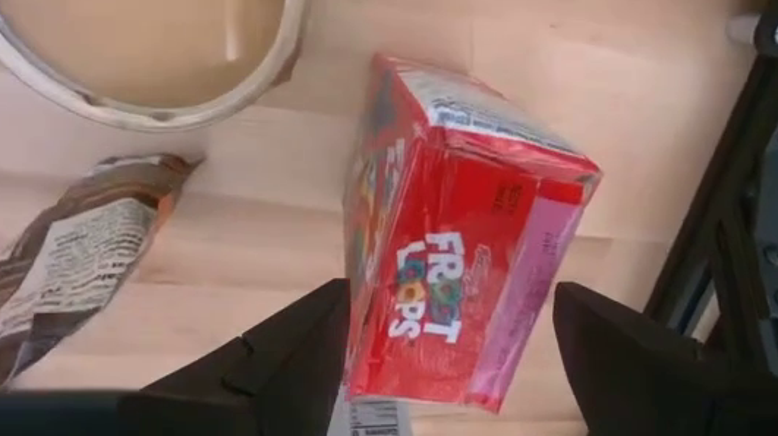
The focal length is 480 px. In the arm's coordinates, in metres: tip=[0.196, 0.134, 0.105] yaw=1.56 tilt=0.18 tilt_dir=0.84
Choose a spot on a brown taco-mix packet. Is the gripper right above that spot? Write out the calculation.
Brown taco-mix packet: at (53, 267)
Going straight down, the gripper lands at: (463, 297)
Offset right in the image ≈ -0.116 m
Offset up in the image ≈ -0.013 m, ignoring height (the point only appears above the landing spot because of the viewpoint)
Image right, in the arm's axes = (cos(yaw), sin(yaw)) = (cos(1.56), sin(1.56)) = (0.011, 1.000)
Image up, in the arm's axes = (-sin(yaw), cos(yaw)) = (-1.000, 0.011)
Move = offset right · image right + offset up · image up = -0.116 · (0.011, 1.000) + (-0.013) · (-1.000, 0.011) = (0.012, -0.116) m
Goal = tip + move = (0.196, 0.134) + (0.012, -0.116) = (0.208, 0.018) m
Length of the move = √(0.012² + (-0.116)²) = 0.117 m
Lined up (within 0.02 m)? 0.117 ≥ 0.02, so no
